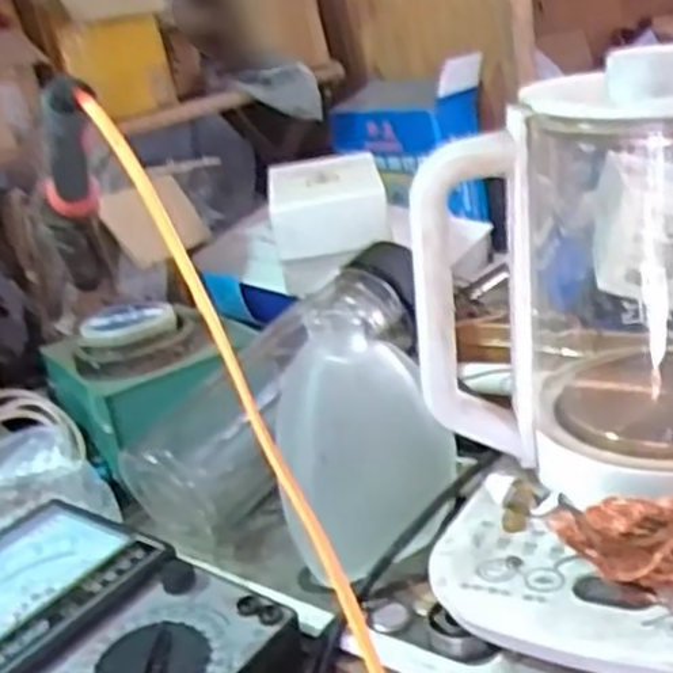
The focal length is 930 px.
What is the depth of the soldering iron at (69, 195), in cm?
50.9
